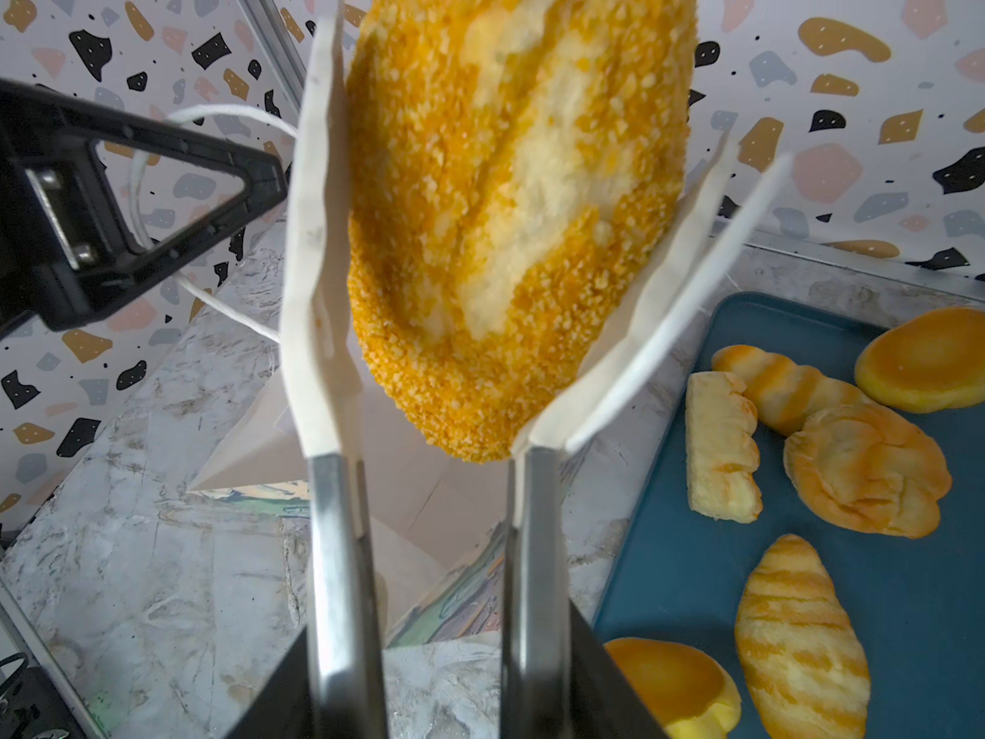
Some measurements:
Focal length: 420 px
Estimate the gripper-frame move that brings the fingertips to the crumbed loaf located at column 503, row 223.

Right 0.6 inches; up 2.9 inches; forward 1.4 inches.

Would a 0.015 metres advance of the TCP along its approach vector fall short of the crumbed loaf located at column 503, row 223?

Yes.

